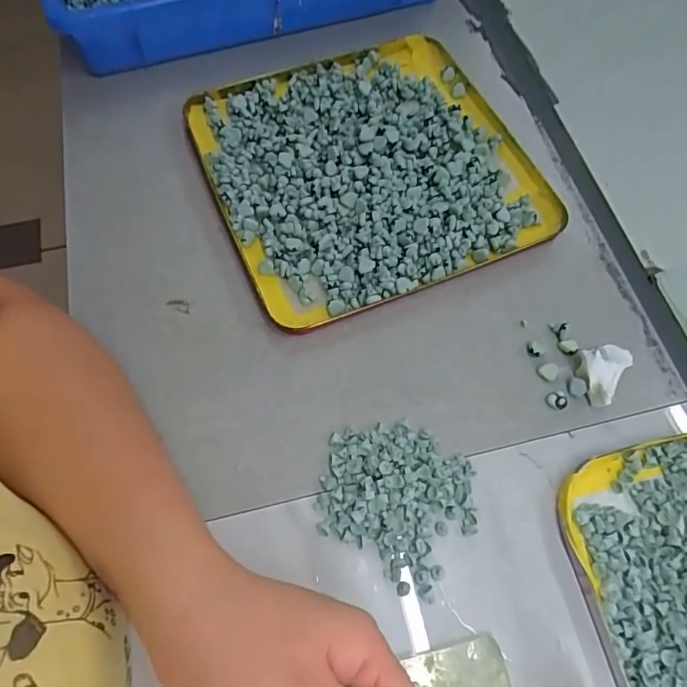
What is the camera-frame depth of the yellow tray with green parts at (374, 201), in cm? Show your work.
Opposite edges: (229, 229), (506, 126)
True span across the view ≈ 23.4 cm
Span in the image = sqrt((506 - 229)^2 + (229 - 126)^2) = 296 px
Focal length ≈ 520 px
Distance = focal length * true span / span in the image = 520 * 23.4 / 296 = 41.1 cm
